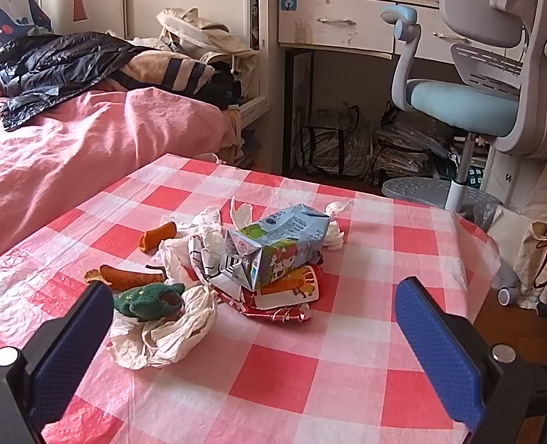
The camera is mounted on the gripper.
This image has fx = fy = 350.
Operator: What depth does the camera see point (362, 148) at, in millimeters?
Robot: That's 1428 millimeters.
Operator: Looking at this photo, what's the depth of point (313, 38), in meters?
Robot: It's 1.058 meters away.
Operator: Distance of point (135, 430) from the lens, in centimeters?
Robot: 19.5 centimeters.
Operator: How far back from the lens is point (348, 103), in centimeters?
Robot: The depth is 161.8 centimeters.
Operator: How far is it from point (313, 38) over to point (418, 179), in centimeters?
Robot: About 61.1 centimeters, straight-line.
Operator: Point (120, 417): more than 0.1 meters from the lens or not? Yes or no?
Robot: yes
